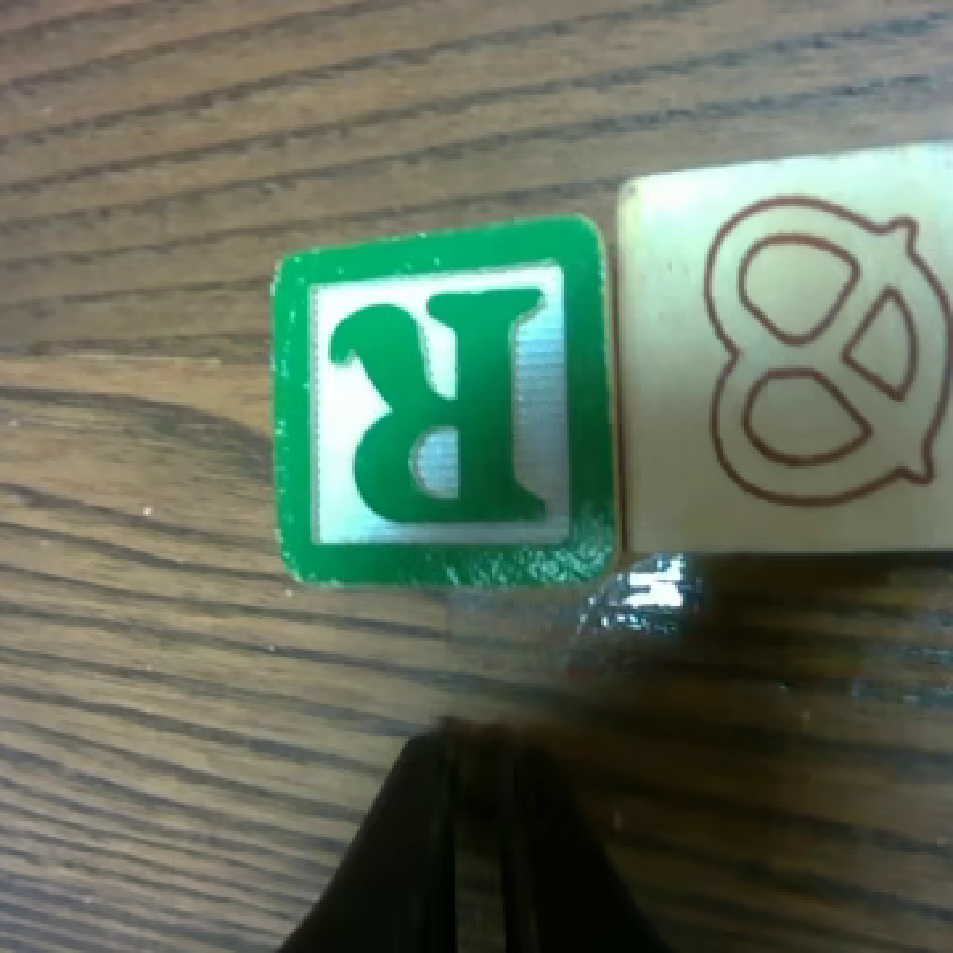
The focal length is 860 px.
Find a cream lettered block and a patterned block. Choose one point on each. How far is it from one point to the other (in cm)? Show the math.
Cream lettered block: at (827, 411), depth ≈ 6.4 cm
Patterned block: at (440, 329), depth ≈ 7.3 cm
Offset in the image plane ≈ 3.1 cm
Depth offset = 7.3 - 6.4 = 0.9 cm
Distance = √(offset in the image plane² + depth offset²) = √(3.1² + 0.9²) = 3.2 cm
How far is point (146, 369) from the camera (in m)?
0.116
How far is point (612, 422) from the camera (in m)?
0.069
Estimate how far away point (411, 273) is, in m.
0.074
